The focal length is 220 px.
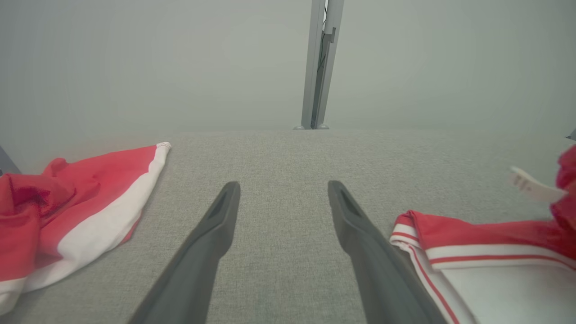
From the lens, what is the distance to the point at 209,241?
72 millimetres

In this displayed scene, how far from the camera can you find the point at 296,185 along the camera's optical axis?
0.829 feet

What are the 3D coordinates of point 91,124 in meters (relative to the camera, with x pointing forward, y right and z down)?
(0.626, -0.575, -0.142)

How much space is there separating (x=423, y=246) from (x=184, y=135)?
1.202ft

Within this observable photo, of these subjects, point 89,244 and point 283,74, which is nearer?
point 89,244

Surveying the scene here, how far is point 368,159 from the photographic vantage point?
30.2cm

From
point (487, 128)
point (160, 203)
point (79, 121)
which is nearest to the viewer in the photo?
point (160, 203)

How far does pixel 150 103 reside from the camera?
0.606 metres

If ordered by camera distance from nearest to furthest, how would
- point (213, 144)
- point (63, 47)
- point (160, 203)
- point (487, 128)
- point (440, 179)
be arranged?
point (160, 203), point (440, 179), point (213, 144), point (63, 47), point (487, 128)

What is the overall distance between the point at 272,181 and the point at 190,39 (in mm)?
472

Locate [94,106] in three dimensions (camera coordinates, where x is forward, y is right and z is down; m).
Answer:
(0.597, -0.540, -0.184)

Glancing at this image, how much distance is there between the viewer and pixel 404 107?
675mm

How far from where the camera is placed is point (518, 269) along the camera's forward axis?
0.556ft

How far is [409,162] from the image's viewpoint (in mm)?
299

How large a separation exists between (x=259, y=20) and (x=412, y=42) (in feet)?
1.295

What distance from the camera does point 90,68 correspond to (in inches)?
21.08

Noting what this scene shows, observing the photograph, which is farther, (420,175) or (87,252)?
(420,175)

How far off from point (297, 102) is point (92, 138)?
2.065 ft

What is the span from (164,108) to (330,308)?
66.2 centimetres

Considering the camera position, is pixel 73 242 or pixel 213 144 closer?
pixel 73 242

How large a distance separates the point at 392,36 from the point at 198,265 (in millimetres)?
680

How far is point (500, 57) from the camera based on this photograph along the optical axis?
1.938 ft

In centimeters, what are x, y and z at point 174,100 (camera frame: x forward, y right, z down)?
(60.7, -31.4, -20.0)
